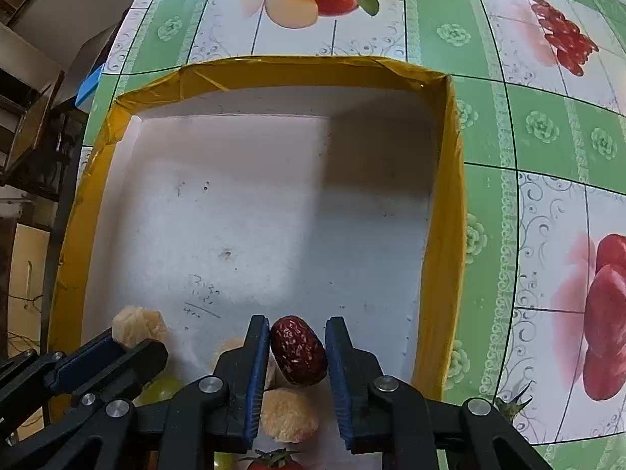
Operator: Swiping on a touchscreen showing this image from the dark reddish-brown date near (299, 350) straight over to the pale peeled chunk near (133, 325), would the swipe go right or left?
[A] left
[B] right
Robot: [A] left
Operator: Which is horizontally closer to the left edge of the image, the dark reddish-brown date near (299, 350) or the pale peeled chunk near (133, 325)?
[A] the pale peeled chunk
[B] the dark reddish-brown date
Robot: [A] the pale peeled chunk
